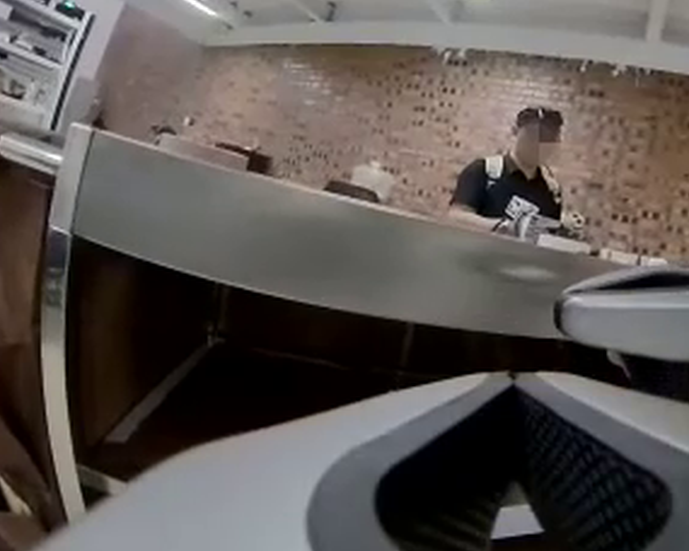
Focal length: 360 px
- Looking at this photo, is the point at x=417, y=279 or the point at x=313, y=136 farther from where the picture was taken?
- the point at x=313, y=136
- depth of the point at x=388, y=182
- 2.32m
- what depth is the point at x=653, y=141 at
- 1.61m
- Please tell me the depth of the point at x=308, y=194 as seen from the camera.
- 0.26m
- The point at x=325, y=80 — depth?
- 3.04m
